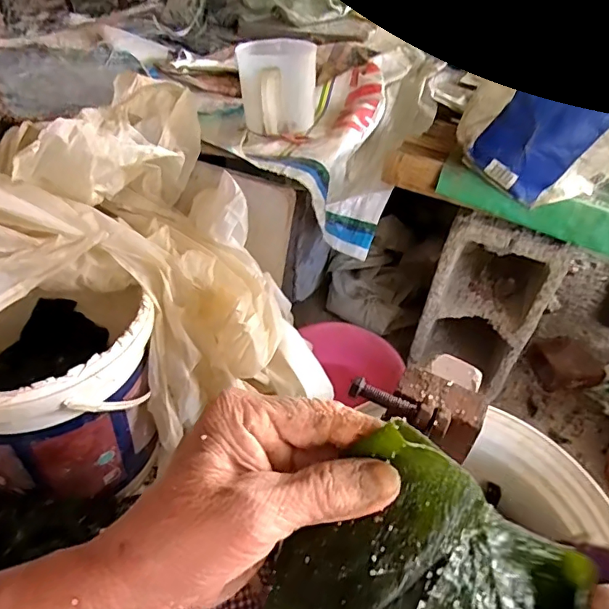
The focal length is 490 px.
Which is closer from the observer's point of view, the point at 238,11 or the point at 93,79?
the point at 93,79

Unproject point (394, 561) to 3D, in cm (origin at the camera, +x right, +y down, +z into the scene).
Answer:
(3.3, 9.4, 18.0)

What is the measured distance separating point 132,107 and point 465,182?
0.536 metres

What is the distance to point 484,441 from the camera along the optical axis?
0.580 metres

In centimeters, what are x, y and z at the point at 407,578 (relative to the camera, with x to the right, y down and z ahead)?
(3.7, 10.0, 17.9)

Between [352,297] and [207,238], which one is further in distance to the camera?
[352,297]

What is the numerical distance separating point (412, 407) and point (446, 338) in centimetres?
71.5

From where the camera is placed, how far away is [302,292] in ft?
3.682

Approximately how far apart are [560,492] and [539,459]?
3.5 centimetres

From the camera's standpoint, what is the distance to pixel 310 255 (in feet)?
3.524

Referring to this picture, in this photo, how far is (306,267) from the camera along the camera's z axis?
42.76 inches

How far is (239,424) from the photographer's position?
0.189 metres

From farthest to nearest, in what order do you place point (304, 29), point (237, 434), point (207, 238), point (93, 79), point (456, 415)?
point (304, 29)
point (93, 79)
point (207, 238)
point (456, 415)
point (237, 434)

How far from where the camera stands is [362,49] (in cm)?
103.6

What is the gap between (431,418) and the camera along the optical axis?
1.213ft

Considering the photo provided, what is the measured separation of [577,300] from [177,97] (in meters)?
1.046

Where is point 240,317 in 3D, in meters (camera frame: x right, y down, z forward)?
(-0.083, 0.017, 0.635)

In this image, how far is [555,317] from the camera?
1191 mm

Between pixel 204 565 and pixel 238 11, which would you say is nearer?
pixel 204 565

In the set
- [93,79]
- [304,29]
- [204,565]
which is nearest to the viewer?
[204,565]

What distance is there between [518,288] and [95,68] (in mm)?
937

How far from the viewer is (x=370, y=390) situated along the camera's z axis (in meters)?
0.386

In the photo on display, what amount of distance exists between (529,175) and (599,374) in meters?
0.541
